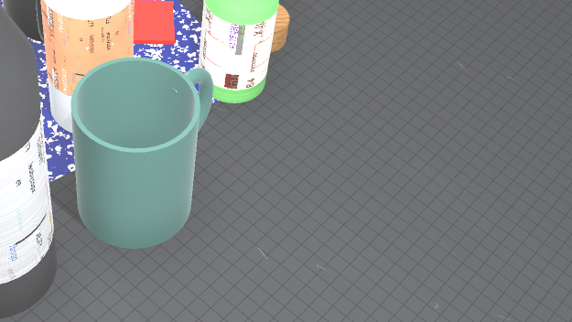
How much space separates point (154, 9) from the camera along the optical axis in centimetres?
75.5

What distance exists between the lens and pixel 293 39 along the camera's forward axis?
761 mm

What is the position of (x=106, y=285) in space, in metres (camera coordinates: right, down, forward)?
(-0.115, 0.080, 0.596)

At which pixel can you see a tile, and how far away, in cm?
(153, 22), 74.6 cm

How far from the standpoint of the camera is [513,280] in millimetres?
641

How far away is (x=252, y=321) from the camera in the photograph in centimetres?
59.4

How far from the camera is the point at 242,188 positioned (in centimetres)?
65.9

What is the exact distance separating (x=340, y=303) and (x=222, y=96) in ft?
0.621

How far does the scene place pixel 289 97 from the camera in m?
0.720

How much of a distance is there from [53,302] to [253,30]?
22.9 cm

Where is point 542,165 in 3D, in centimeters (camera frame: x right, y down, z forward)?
(19.7, 0.3, 71.1)

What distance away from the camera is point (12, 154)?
465mm

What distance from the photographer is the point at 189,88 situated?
1.888 ft

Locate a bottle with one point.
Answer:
[240,16]

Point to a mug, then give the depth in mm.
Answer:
(137,179), 558 mm

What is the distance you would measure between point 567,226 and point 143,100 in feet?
1.048
